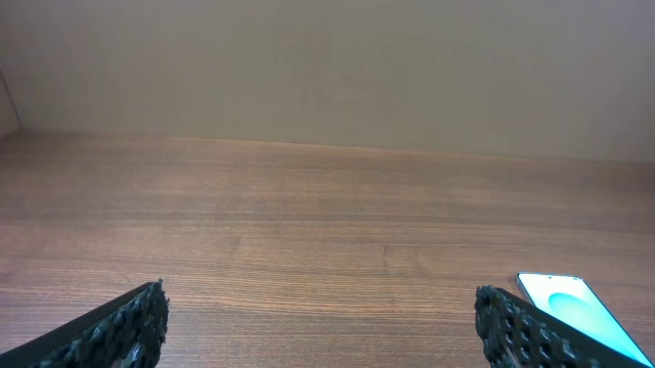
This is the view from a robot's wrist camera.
Depth to point (556,302), please. (in mm) A rough figure will do.

317mm

distance from point (121,138) to point (246,283) (mm)? A rough figure will do.

439mm

whats closer to the camera point (246,283) or point (20,31)

point (246,283)

What's the camera depth reading for point (623,264) (mm)? A rough figure will do.

385mm

Compare the depth of point (309,213) and point (276,124); which is closer to the camera?

point (309,213)

